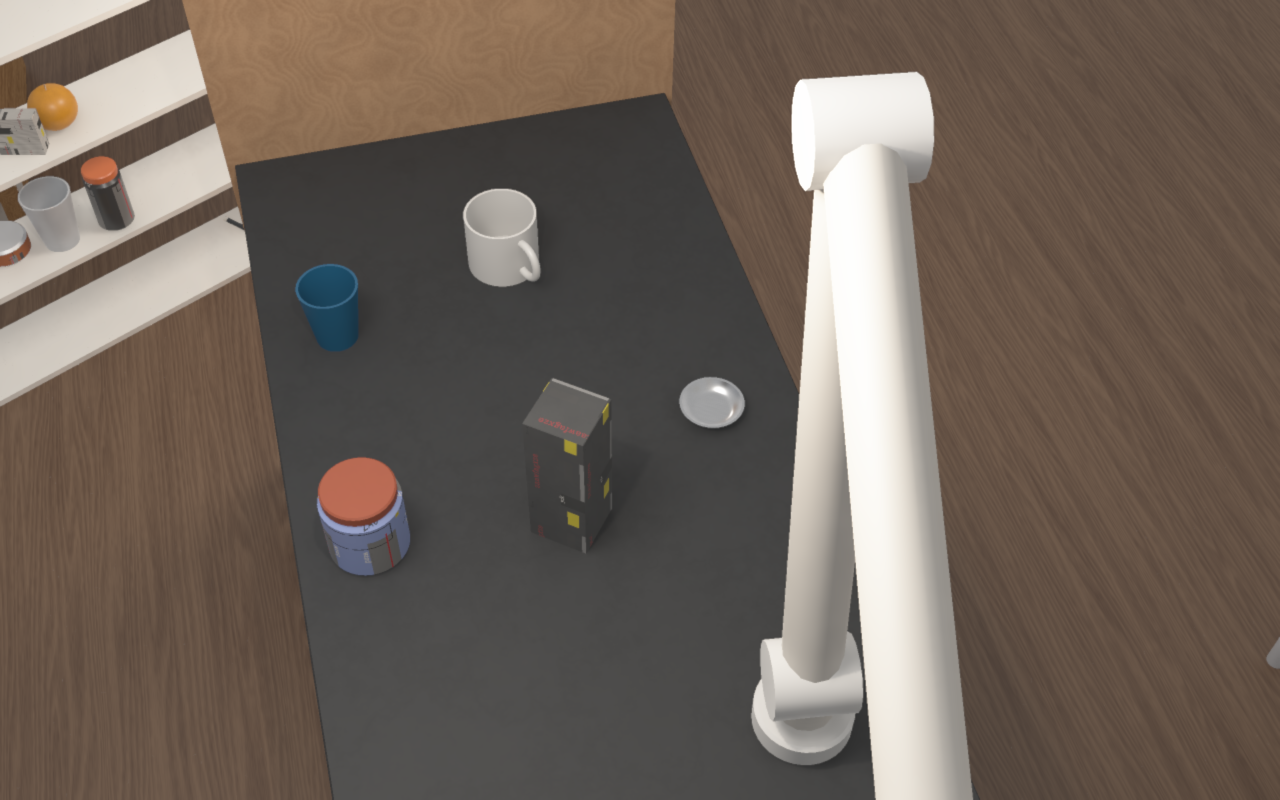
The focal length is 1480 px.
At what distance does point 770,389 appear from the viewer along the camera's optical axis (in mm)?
1784

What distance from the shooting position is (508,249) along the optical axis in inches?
72.39

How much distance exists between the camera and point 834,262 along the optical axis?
1.021 meters

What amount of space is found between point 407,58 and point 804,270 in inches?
43.20

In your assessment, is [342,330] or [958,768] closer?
[958,768]

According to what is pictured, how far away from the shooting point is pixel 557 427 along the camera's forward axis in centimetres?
149.4

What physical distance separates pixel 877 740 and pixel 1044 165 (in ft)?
7.686

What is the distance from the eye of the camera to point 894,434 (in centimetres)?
96.0

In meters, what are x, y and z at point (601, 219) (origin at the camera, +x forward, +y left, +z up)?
(1.968, 0.051, 0.240)

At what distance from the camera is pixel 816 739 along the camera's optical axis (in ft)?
4.775

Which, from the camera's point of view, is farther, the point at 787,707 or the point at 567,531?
the point at 567,531

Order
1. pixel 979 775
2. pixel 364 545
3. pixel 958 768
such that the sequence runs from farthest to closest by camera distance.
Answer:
pixel 979 775
pixel 364 545
pixel 958 768

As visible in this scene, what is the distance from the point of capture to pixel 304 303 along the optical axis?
1.743 m

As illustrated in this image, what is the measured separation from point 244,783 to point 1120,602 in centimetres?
139.1

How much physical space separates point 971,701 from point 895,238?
1.425m

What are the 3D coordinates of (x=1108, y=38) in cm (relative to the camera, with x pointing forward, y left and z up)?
(331.9, -105.1, 81.1)

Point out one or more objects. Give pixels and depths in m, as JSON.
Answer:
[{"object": "jar", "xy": [363, 516], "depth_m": 1.531}, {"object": "mug", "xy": [502, 252], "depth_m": 1.841}]

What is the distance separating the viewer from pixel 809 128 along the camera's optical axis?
1.034 meters
